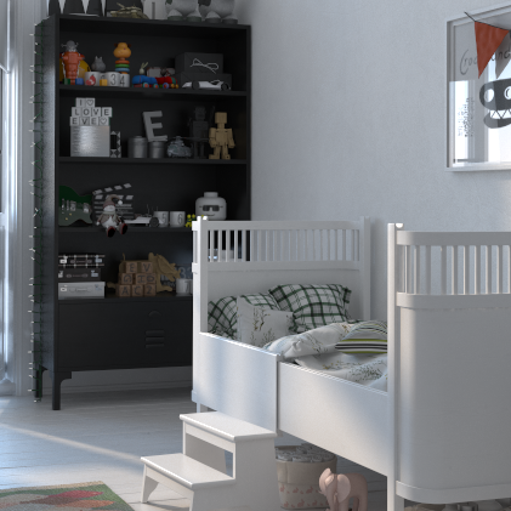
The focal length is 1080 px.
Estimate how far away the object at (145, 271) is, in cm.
491.1
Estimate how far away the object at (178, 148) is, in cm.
487.7
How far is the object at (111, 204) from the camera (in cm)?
490.2
